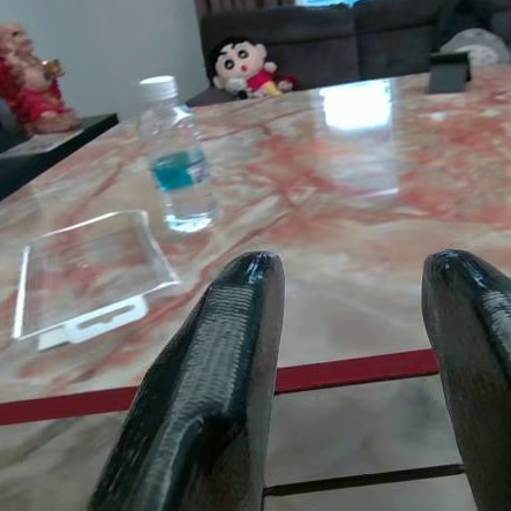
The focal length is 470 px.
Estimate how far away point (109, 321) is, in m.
0.308
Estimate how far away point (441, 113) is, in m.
0.703
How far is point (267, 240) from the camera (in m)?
0.405
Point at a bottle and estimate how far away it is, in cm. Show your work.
Pixel: (173, 152)
Edge pixels: (150, 77), (198, 230)
Size in pixels = sqrt((198 - 150)^2 + (230 - 77)^2) = 160 px
Physical size ≈ 14.1 cm
Depth = focal length * physical size / size in pixels = 470 * 14.1 / 160 = 41.4 cm
